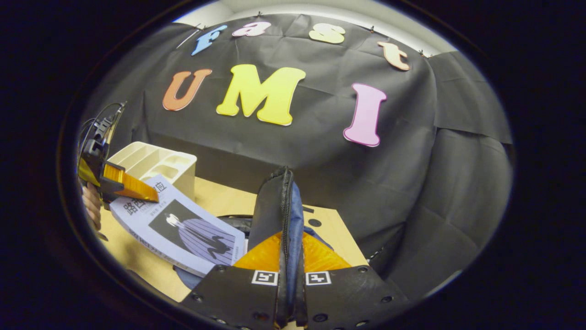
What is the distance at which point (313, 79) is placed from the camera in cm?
50.2

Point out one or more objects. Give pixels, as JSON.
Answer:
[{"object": "schoolbag", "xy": [274, 206]}]

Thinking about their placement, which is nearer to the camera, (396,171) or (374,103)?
(374,103)

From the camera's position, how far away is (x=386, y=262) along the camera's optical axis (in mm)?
595

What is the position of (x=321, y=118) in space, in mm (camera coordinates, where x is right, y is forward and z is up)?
(128, 543, 271)

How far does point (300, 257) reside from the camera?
89mm

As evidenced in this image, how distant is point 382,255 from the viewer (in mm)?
659

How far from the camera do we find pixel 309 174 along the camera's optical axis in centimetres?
62.4

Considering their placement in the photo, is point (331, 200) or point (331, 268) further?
point (331, 200)

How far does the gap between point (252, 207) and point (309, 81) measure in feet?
2.091

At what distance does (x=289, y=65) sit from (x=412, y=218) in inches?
39.77

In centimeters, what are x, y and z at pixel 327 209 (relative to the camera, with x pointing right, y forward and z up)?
(18.2, 68.5, -16.4)

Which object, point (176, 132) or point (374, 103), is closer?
point (374, 103)

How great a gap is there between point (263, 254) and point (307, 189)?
0.574m

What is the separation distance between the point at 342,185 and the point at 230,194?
48.9cm

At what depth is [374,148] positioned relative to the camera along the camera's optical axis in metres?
0.548

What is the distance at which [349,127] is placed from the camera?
529mm

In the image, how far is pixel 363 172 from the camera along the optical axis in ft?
1.943
